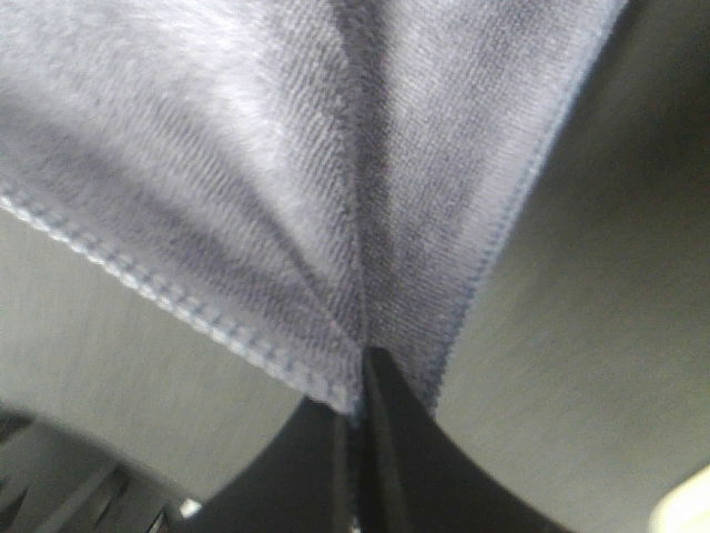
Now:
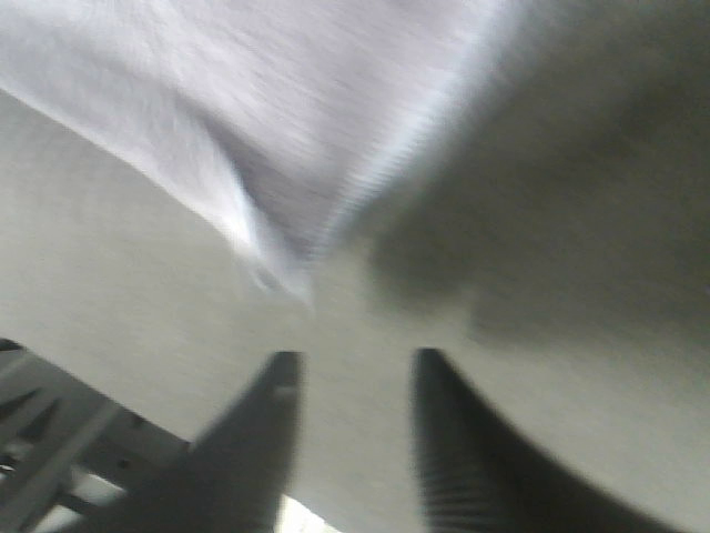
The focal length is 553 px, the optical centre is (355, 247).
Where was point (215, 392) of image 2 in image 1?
[211, 433]
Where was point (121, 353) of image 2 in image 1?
[136, 404]
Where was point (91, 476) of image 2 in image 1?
out of view
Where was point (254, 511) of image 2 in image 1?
on the gripper
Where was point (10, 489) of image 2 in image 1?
out of view
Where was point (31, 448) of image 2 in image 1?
out of view
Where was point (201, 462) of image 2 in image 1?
on the gripper
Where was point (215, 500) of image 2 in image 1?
on the gripper
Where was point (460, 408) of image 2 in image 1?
on the gripper
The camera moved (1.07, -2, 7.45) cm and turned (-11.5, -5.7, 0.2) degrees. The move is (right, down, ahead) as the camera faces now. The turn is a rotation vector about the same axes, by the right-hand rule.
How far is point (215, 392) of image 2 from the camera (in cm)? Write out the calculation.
Same point in image 1: (211, 433)
Lens distortion: small
Corrected for the turn = (211, 433) rotated by (11.5, 5.7, -0.2) degrees = (274, 314)
Parallax in y = 314 - 392 = -78 px
Pixels from centre = 314 - 247 = 67 px
Depth = (focal length * move down - pixels from centre * move ahead) / parallax = (553 * (-2) - 67 * 7.45) / (-78) = (-1106 - 499.15) / (-78) = -1605.15 / (-78) = 20.6 cm
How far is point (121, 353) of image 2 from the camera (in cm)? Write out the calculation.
Same point in image 1: (136, 404)
Lens distortion: small
Corrected for the turn = (136, 404) rotated by (11.5, 5.7, -0.2) degrees = (204, 286)
Parallax in x = 204 - 121 = 83 px
Pixels from centre = 204 - 355 = -151 px
Depth = (focal length * move right - pixels from centre * move ahead) / parallax = (553 * 1.07 - (-151) * 7.45) / 83 = (591.71 - (-1124.95)) / 83 = 1716.66 / 83 = 20.7 cm
